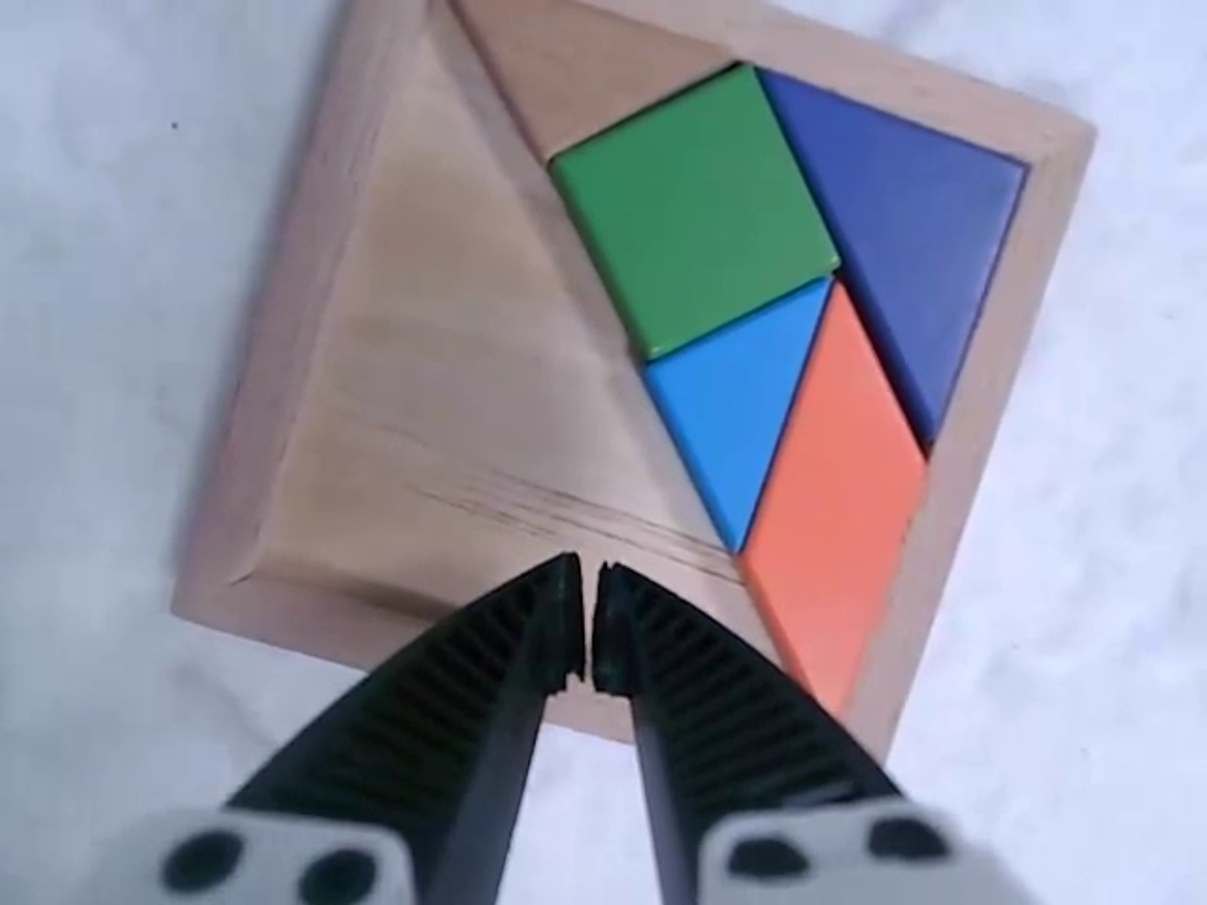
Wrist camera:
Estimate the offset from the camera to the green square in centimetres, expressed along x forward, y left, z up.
(13.3, -1.1, 3.9)
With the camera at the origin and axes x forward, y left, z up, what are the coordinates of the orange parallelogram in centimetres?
(13.8, -3.5, -1.0)
